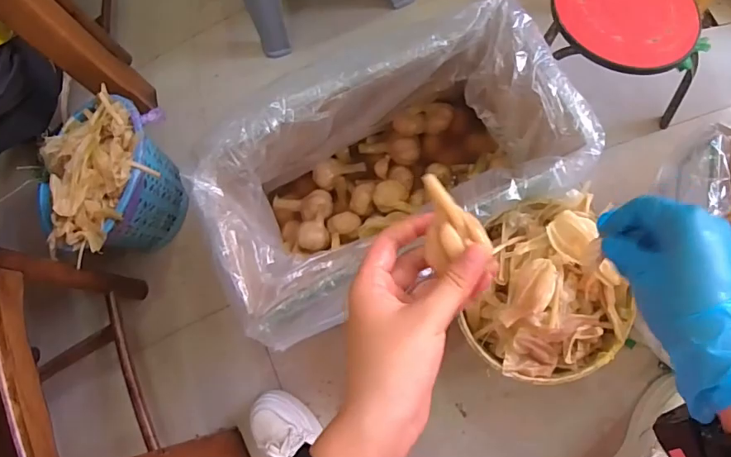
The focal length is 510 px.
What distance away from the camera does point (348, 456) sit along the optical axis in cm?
25.9

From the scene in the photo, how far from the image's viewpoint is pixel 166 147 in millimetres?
982

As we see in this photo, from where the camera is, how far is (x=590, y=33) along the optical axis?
0.612 meters

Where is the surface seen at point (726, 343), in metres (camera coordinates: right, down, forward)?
(0.179, 0.057, 0.203)

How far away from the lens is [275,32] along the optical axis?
2.882 feet

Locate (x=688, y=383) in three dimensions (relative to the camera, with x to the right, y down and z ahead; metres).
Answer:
(0.167, 0.082, 0.218)

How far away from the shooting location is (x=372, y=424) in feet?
0.857

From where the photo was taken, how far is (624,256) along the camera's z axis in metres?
0.283

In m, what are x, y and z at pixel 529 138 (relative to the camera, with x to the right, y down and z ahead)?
(0.193, -0.110, 0.580)

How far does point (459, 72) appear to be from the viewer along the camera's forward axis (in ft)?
2.039

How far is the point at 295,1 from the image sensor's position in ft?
3.286

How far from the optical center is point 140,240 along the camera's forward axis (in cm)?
81.9
